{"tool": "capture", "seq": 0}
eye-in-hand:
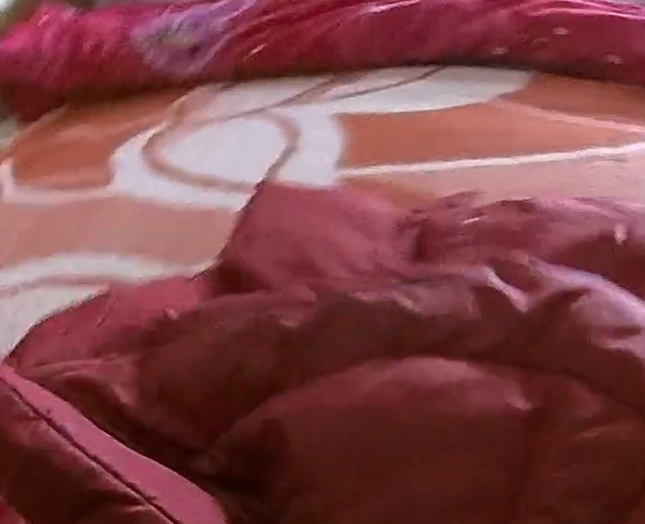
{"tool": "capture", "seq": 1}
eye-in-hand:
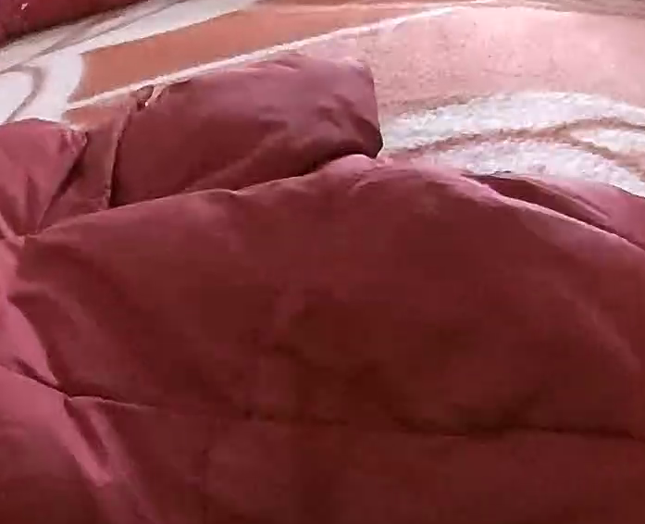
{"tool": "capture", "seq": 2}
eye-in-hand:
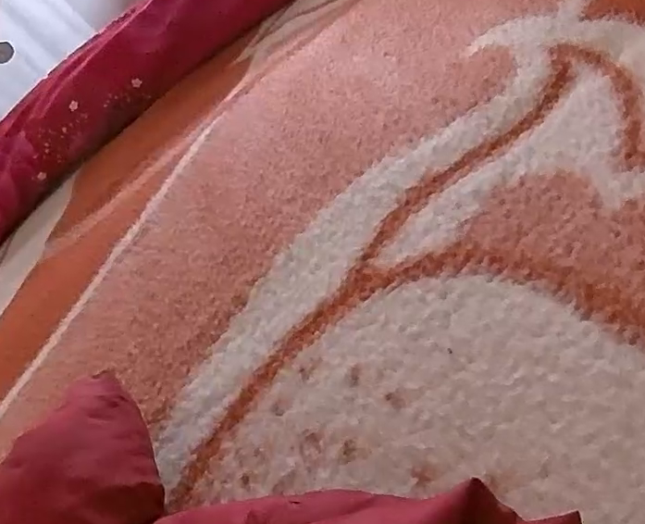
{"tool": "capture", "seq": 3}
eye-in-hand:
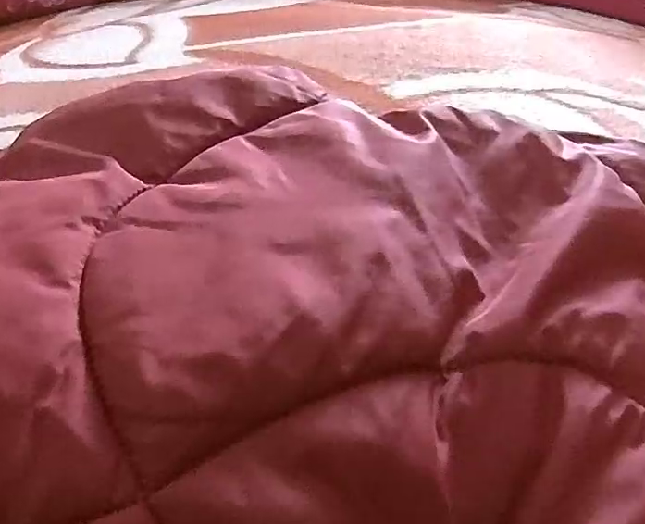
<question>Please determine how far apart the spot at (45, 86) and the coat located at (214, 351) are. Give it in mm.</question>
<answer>Around 597 mm.</answer>
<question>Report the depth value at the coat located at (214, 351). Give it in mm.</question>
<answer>Around 105 mm.</answer>
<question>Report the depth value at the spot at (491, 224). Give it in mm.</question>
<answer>Around 144 mm.</answer>
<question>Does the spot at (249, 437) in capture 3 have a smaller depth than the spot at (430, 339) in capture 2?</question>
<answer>Yes.</answer>
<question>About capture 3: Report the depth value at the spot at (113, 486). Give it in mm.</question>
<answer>Around 95 mm.</answer>
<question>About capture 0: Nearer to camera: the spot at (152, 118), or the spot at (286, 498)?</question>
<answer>The spot at (286, 498).</answer>
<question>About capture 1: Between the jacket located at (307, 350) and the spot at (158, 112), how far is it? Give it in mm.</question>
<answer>Around 177 mm.</answer>
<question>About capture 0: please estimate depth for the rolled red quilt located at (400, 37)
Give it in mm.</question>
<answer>Around 822 mm.</answer>
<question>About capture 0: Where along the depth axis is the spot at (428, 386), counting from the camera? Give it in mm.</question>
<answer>Around 125 mm.</answer>
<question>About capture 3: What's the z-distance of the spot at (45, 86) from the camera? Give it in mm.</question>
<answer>Around 579 mm.</answer>
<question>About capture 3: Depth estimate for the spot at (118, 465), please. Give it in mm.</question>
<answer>Around 96 mm.</answer>
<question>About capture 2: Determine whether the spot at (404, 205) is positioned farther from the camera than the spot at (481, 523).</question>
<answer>Yes.</answer>
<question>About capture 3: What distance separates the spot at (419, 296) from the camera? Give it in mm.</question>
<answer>Around 119 mm.</answer>
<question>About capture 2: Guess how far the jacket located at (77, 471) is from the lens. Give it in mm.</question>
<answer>Around 186 mm.</answer>
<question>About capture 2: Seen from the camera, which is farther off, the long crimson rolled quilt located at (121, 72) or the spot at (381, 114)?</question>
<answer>The long crimson rolled quilt located at (121, 72).</answer>
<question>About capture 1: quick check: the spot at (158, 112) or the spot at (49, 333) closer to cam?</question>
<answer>The spot at (49, 333).</answer>
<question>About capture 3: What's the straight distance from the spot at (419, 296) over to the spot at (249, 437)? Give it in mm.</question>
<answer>Around 46 mm.</answer>
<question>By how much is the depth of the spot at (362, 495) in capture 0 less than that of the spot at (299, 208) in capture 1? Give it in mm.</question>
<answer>27 mm.</answer>
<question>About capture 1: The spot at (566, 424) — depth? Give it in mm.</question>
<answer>Around 106 mm.</answer>
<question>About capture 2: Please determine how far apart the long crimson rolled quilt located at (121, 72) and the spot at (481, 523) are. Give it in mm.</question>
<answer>Around 690 mm.</answer>
